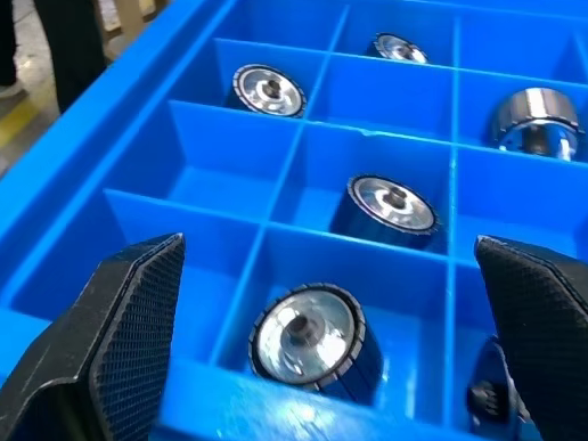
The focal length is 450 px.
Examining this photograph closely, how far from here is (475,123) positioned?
19.7 cm

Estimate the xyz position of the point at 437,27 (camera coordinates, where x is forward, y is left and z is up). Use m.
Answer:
(0.215, -0.069, 0.093)

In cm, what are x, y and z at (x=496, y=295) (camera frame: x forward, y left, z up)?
(9.3, -4.2, -1.5)

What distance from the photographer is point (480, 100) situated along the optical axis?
190 mm

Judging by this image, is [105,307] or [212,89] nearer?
[105,307]

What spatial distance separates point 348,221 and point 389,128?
7.1cm

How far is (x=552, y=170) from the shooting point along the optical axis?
155 millimetres

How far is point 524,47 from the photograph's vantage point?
0.21 metres

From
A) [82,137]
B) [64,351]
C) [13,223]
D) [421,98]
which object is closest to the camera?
[64,351]

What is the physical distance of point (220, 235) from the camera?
5.58 inches

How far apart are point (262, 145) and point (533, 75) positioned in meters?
0.14

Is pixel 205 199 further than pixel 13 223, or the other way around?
pixel 205 199

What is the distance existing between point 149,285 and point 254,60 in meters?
0.15

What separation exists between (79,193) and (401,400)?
0.11 meters

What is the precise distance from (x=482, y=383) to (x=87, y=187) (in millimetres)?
124

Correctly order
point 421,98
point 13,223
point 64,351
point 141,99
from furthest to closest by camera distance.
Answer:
point 421,98 → point 141,99 → point 13,223 → point 64,351

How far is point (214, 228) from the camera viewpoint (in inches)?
5.50

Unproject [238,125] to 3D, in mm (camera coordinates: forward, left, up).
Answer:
(170, 21, 36)

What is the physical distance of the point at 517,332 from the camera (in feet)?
0.28

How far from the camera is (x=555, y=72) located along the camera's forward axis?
0.701 feet

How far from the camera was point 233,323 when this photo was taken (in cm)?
11.9

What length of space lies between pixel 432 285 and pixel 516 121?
0.271 feet
